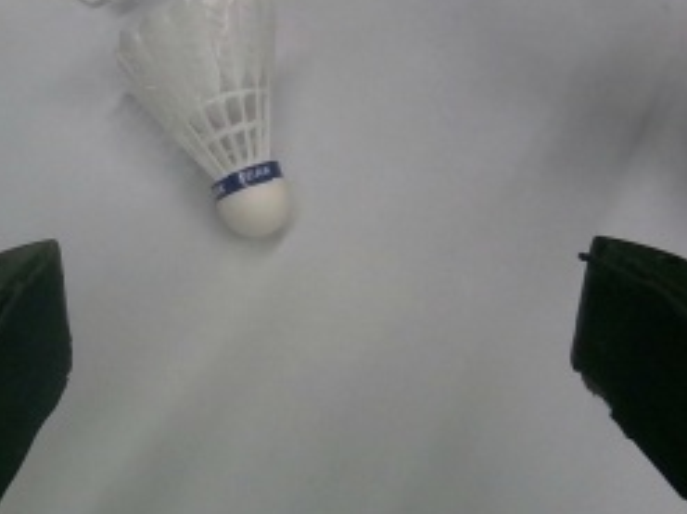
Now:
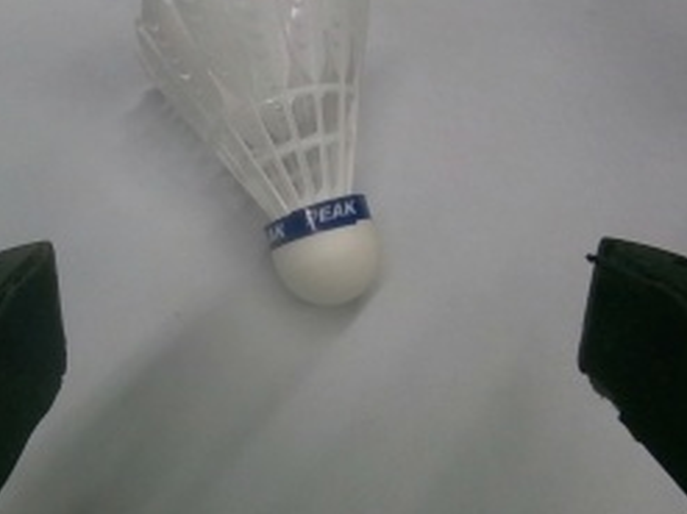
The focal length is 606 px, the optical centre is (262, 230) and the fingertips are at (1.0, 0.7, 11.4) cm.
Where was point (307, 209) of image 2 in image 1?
[239, 172]
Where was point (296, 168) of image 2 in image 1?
[230, 145]
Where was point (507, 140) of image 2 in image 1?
[387, 117]
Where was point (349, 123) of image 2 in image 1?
[264, 114]
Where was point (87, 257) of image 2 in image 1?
[81, 219]
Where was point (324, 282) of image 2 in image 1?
[252, 221]
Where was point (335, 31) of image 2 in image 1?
[250, 54]
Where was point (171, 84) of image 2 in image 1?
[141, 92]
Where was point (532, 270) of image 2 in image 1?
[404, 211]
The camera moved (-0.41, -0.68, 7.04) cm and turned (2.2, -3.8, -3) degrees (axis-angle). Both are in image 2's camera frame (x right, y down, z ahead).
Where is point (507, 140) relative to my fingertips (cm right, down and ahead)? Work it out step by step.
In image 1: (387, 117)
Lens distortion: small
Corrected for the turn = (387, 117) rotated by (-2.2, 3.8, 3) degrees = (434, 147)
Disparity in x = 434 − 507 = -73 px
Pixels from centre = 434 − 262 = 172 px
Depth = (focal length × move right − pixels from centre × move ahead) / disparity = (606 × (-0.41) − 172 × 7.04) / (-73) = (-248.46 − 1210.88) / (-73) = -1459.34 / (-73) = 20.0 cm
Right of the camera = (x − centre x) × depth / focal length = (507 − 262) × 20.0 / 606 = 8.1 cm
Down from the camera = (y − centre y) × depth / focal length = (140 − 230) × 20.0 / 606 = -3.0 cm
Offset = (right, down, depth) − fingertips = (8.1, -3.0, 20.0) − (1.0, 0.7, 11.4) = (7.1, -3.7, 8.6) cm
Between the fingers? no
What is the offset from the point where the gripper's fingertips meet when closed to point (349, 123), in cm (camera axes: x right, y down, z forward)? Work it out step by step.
In image 1: (264, 114)
Lens distortion: small
Corrected for the turn = (264, 114) rotated by (-2.2, 3.8, 3) degrees = (310, 139)
Disparity in x = 310 − 349 = -39 px
Pixels from centre = 310 − 262 = 48 px
Depth = (focal length × move right − pixels from centre × move ahead) / disparity = (606 × (-0.41) − 48 × 7.04) / (-39) = (-248.46 − 337.92) / (-39) = -586.38 / (-39) = 15.0 cm
Right of the camera = (x − centre x) × depth / focal length = (349 − 262) × 15.0 / 606 = 2.2 cm
Down from the camera = (y − centre y) × depth / focal length = (123 − 230) × 15.0 / 606 = -2.6 cm
Offset = (right, down, depth) − fingertips = (2.2, -2.6, 15.0) − (1.0, 0.7, 11.4) = (1.2, -3.3, 3.6) cm
Between the fingers? no
